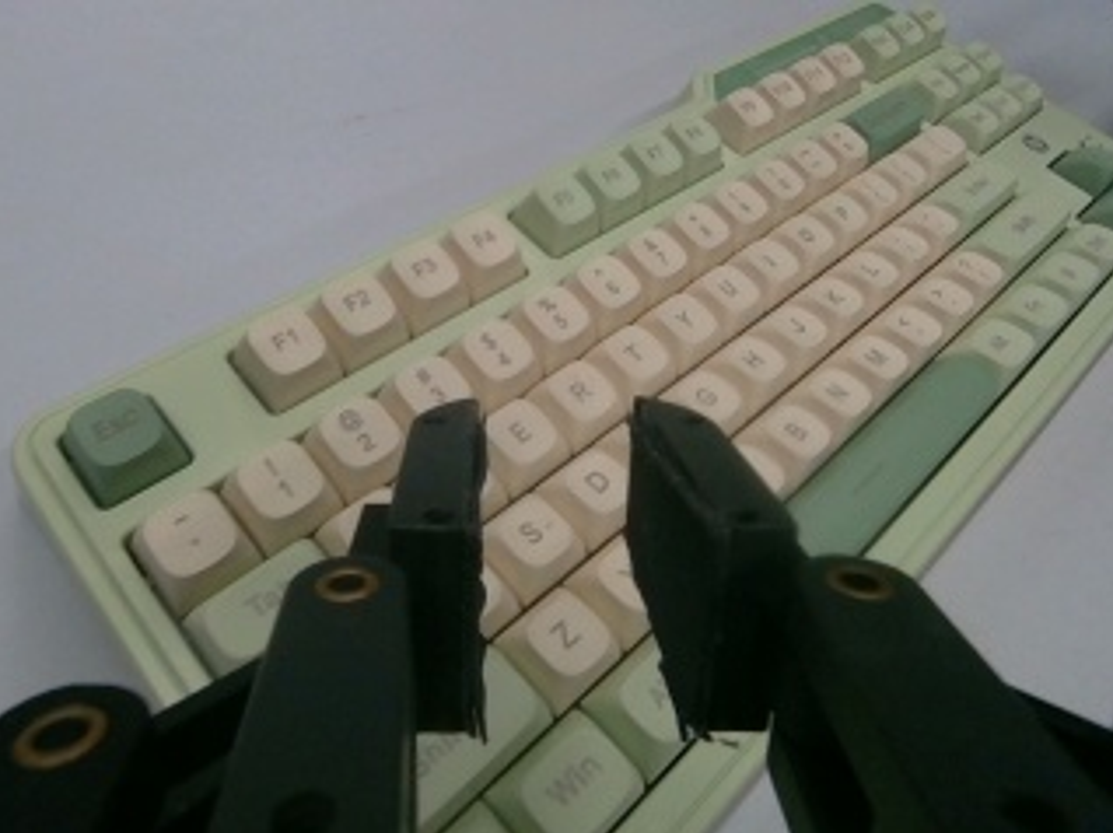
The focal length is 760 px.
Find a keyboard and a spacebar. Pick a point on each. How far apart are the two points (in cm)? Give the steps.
Keyboard: pixel (848, 260), depth ~ 21.4 cm
Spacebar: pixel (845, 505), depth ~ 16.5 cm
Gap across the image ~ 6.9 cm
Depth gap = 21.4 - 16.5 = 4.9 cm
Straight-line distance = sqrt(gap across the image**2 + depth gap**2) = sqrt(6.9**2 + 4.9**2) = 8.5 cm
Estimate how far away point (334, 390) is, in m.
0.167
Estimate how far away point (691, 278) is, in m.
0.203
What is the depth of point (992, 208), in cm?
24.2
